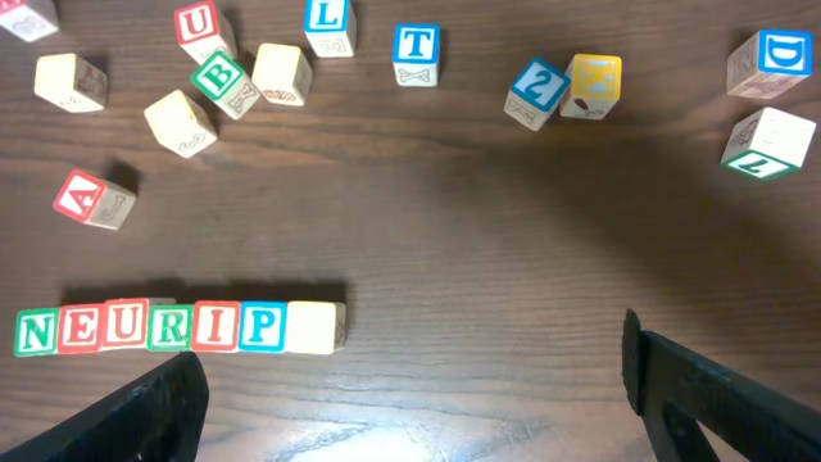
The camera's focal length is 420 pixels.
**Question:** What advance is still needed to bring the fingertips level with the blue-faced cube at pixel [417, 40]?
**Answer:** Looks like 237 mm.

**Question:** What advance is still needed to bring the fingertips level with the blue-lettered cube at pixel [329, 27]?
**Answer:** Looks like 248 mm.

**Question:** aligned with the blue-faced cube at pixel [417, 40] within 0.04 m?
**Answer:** no

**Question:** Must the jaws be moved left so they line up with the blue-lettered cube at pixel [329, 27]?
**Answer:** yes

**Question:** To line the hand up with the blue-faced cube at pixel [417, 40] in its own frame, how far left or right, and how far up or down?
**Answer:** Shift 6 mm to the right and 71 mm up.

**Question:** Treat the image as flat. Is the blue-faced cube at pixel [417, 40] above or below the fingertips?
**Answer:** The blue-faced cube at pixel [417, 40] appears above the fingertips in the image.

